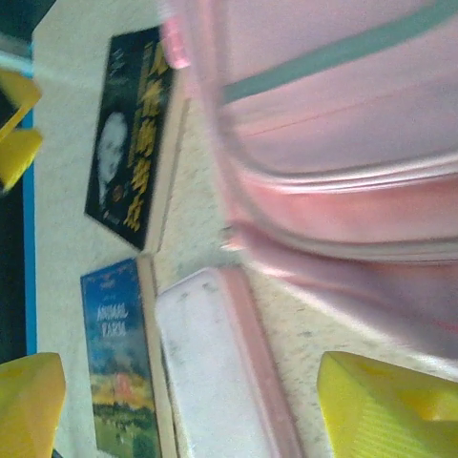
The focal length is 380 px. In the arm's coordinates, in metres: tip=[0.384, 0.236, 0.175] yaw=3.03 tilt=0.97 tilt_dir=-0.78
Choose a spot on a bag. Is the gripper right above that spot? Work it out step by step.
Bag: at (345, 109)
Spot straight below the gripper: (354, 327)
Offset right in the picture ≈ 0.005 m, after correcting for the viewing angle (in raw pixels, the point is left of the landing spot)
Offset up in the picture ≈ 0.086 m
Picture right, in the arm's axes = (cos(yaw), sin(yaw)) = (cos(3.03), sin(3.03)) = (-0.994, 0.111)
Picture up, in the arm's axes = (-sin(yaw), cos(yaw)) = (-0.111, -0.994)
Move = offset right × picture right + offset up × picture up = 0.005 × (-0.994, 0.111) + 0.086 × (-0.111, -0.994) = (-0.015, -0.085) m
New position = tip + move = (0.384, 0.236) + (-0.015, -0.085) = (0.369, 0.151) m
Length of the move = √((-0.015)² + (-0.085)²) = 0.086 m
Lined up (within 0.02 m)? 0.086 ≥ 0.02, so no
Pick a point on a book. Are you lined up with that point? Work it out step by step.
Book: at (143, 104)
Spot straight below the gripper: (354, 327)
Offset right in the picture ≈ -0.222 m
Offset up in the picture ≈ 0.180 m
Picture right, in the arm's axes = (cos(yaw), sin(yaw)) = (cos(3.03), sin(3.03)) = (-0.994, 0.111)
Picture up, in the arm's axes = (-sin(yaw), cos(yaw)) = (-0.111, -0.994)
Move = offset right × picture right + offset up × picture up = -0.222 × (-0.994, 0.111) + 0.180 × (-0.111, -0.994) = (0.201, -0.204) m
New position = tip + move = (0.384, 0.236) + (0.201, -0.204) = (0.585, 0.032) m
Length of the move = √(0.201² + (-0.204)²) = 0.286 m
Lined up (within 0.02 m)? 0.286 ≥ 0.02, so no
